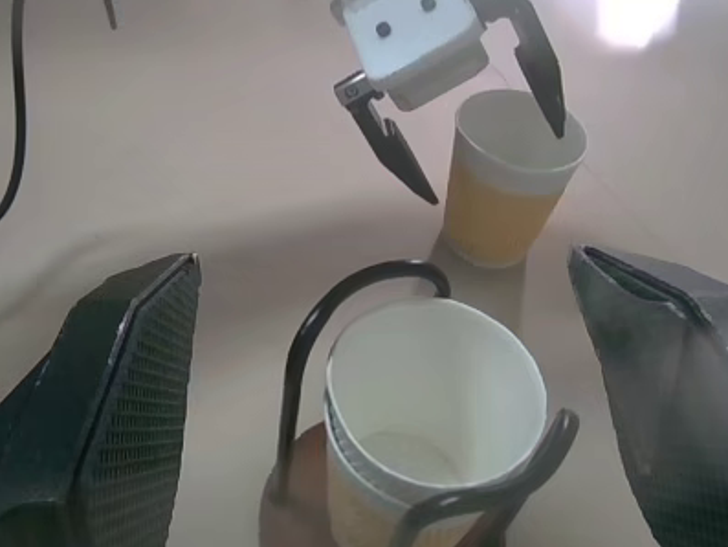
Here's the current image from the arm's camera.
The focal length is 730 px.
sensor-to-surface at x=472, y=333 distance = 264mm
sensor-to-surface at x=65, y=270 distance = 380mm
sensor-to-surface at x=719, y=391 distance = 73mm
